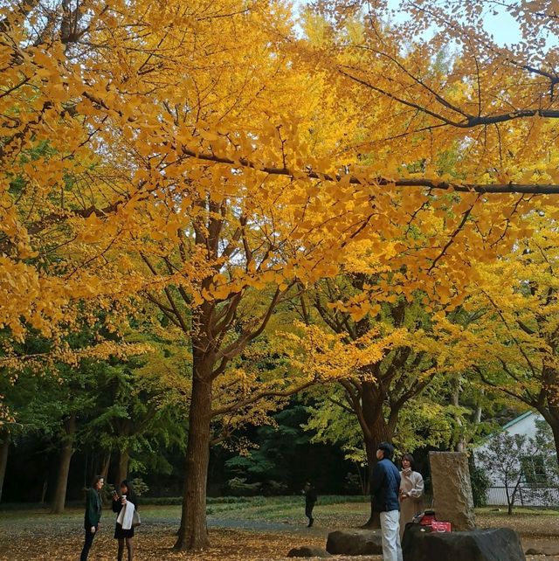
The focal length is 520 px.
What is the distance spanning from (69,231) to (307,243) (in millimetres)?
3553

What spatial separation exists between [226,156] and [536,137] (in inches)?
132

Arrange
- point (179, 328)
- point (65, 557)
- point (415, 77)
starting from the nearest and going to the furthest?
point (415, 77) < point (65, 557) < point (179, 328)

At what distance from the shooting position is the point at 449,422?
16.0m

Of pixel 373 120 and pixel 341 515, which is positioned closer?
pixel 373 120

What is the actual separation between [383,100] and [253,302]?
23.9ft

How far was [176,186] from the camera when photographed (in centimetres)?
314

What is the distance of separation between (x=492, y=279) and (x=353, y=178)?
7.03 meters

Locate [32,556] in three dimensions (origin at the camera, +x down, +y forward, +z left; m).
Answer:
(4.55, 8.60, 4.08)

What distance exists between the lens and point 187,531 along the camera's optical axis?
28.5 ft

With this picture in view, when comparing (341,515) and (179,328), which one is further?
(341,515)

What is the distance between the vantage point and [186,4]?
5.26 m

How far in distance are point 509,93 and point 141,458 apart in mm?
23280

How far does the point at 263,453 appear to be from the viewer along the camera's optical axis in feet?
89.9

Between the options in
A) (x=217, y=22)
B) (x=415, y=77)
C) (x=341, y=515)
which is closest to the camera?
(x=415, y=77)

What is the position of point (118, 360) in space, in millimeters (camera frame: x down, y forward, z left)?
(2928, 19078, 5904)

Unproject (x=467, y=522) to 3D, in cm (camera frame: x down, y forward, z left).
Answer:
(293, 632, -228)

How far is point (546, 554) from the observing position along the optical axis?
738 centimetres

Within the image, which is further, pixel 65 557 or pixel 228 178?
pixel 65 557

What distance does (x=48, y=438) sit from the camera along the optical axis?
2188 cm

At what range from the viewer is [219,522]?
16.5 meters

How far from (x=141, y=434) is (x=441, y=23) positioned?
19.4 m

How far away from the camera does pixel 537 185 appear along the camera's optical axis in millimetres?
2664
